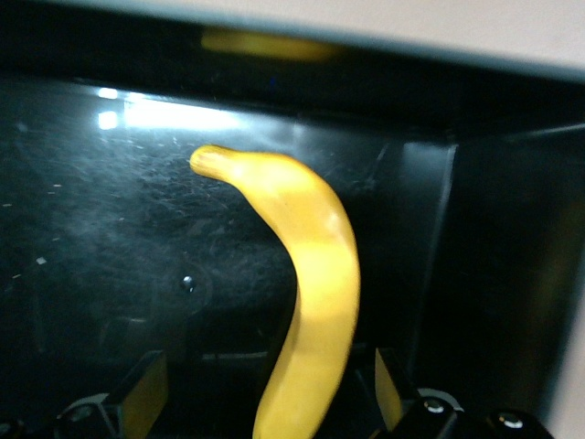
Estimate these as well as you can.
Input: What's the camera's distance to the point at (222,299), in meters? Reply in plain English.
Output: The estimated depth of the point at (222,299) from the camera is 0.22 meters.
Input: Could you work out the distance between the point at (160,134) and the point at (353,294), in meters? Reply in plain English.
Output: Taking depth into account, the point at (160,134) and the point at (353,294) are 0.14 meters apart.
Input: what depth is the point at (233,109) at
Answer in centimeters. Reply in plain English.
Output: The range from the camera to the point at (233,109) is 20 centimeters.
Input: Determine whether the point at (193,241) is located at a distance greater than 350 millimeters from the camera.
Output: no
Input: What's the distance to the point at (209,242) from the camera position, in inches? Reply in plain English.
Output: Seen from the camera, the point at (209,242) lies at a depth of 8 inches.
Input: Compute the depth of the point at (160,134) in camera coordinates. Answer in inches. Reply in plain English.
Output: The point at (160,134) lies at roughly 8 inches from the camera.
